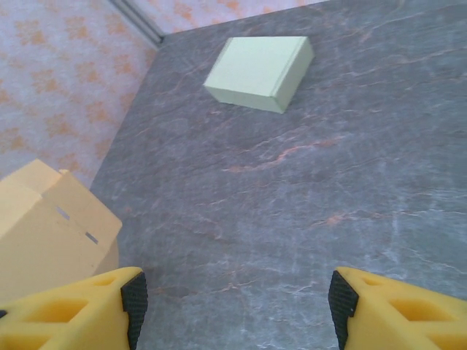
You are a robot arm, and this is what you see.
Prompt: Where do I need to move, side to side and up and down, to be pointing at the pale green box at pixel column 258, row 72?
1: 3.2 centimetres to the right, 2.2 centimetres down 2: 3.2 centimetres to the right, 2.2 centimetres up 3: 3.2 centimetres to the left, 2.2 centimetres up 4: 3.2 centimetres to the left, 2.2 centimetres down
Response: 2: 3.2 centimetres to the right, 2.2 centimetres up

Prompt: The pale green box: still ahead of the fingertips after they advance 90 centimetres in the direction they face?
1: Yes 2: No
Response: 2: No

